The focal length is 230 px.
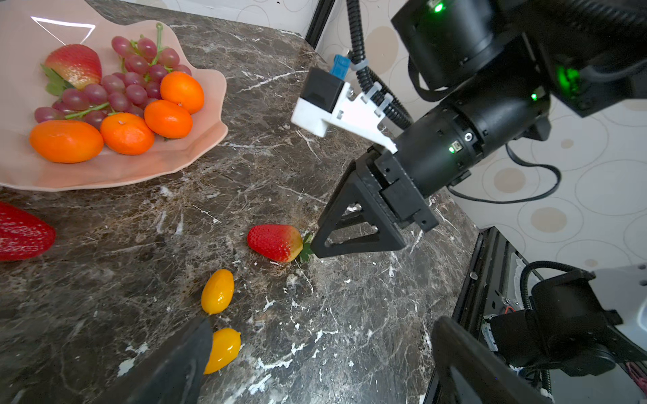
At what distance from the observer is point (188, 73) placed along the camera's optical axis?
0.917 ft

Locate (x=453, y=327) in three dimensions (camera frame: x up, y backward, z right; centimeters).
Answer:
(-4.4, -8.4, 4.9)

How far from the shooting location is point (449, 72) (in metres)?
0.156

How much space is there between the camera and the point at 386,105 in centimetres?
17.3

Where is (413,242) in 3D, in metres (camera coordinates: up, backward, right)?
(-0.067, -0.394, 0.161)

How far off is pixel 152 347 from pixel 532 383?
0.501 m

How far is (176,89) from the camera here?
0.250m

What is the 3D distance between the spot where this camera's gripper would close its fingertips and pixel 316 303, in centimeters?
17.2

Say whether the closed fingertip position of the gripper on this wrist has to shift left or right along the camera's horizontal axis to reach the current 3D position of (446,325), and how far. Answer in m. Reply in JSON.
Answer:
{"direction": "right", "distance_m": 0.049}

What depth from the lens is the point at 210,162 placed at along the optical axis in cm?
29.1

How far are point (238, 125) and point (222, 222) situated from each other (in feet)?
0.538

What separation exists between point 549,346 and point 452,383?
311 mm

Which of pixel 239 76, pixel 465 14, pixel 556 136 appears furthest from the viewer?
pixel 556 136

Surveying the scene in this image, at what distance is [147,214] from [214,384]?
0.159 m

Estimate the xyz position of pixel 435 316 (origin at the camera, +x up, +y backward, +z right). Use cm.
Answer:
(-15.7, -33.0, 16.8)

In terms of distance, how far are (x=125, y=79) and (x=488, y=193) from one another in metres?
0.713

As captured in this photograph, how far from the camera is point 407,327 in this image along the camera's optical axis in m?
0.296

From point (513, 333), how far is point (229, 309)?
14.61 inches

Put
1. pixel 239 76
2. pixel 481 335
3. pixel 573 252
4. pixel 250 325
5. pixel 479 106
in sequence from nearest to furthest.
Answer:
pixel 479 106, pixel 250 325, pixel 481 335, pixel 239 76, pixel 573 252

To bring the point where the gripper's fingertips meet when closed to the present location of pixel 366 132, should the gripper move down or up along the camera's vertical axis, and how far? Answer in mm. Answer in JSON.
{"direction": "up", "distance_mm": 102}

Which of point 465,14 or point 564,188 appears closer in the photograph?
point 465,14

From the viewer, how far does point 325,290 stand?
27.0 centimetres

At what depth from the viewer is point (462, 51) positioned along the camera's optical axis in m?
0.147

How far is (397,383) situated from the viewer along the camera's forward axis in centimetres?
25.2

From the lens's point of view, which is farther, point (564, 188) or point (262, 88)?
point (564, 188)

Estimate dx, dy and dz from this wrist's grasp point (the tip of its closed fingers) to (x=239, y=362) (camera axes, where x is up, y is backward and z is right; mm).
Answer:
(-80, -103, -70)

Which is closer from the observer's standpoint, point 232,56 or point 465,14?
point 465,14
